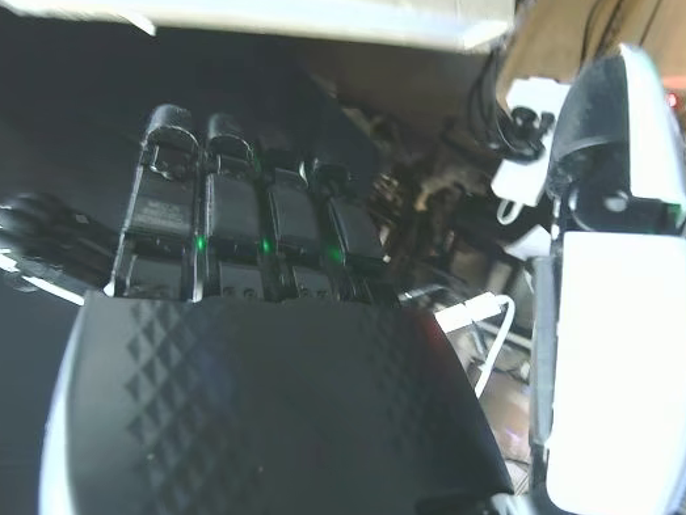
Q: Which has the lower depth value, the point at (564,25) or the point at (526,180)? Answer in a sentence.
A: Weighing the point at (564,25) against the point at (526,180) for camera distance, the nearer is the point at (564,25).
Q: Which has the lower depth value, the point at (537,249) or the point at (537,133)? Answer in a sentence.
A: Weighing the point at (537,249) against the point at (537,133) for camera distance, the nearer is the point at (537,133).
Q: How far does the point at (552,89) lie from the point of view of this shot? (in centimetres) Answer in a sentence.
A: The scene depth at the point at (552,89) is 51.6 cm.
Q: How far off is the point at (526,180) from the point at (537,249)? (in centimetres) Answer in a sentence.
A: The estimated distance from the point at (526,180) to the point at (537,249) is 21.7 cm.
